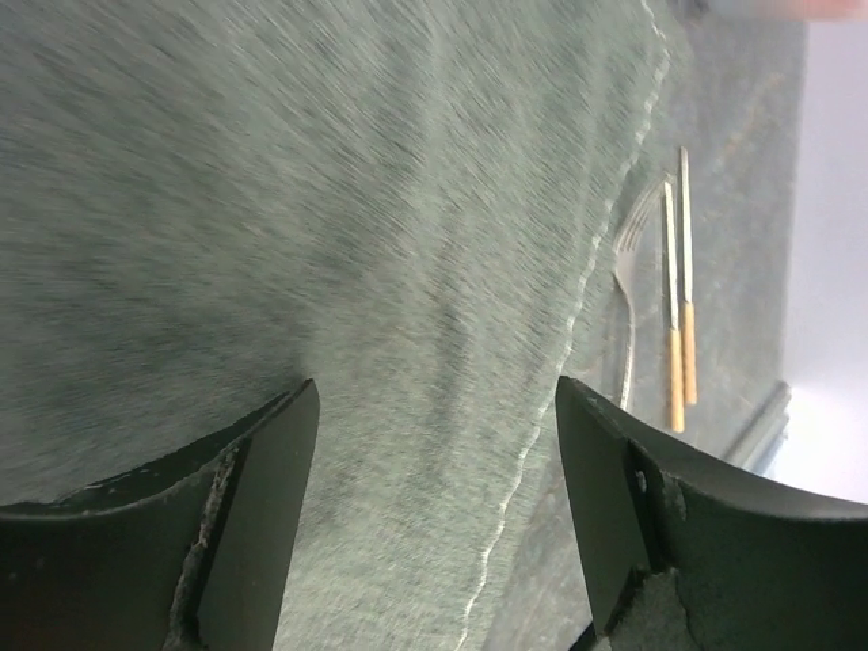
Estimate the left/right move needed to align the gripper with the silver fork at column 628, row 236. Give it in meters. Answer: 0.108 m to the right
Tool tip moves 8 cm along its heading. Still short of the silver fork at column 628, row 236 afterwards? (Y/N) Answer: Y
